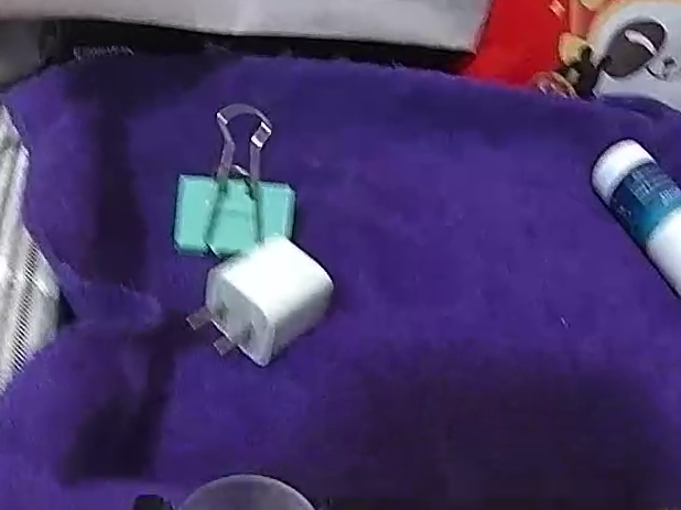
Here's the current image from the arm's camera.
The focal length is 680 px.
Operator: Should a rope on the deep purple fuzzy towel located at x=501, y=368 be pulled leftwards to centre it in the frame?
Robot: Yes.
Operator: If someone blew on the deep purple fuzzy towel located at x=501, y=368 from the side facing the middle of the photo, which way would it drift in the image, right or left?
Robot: Right.
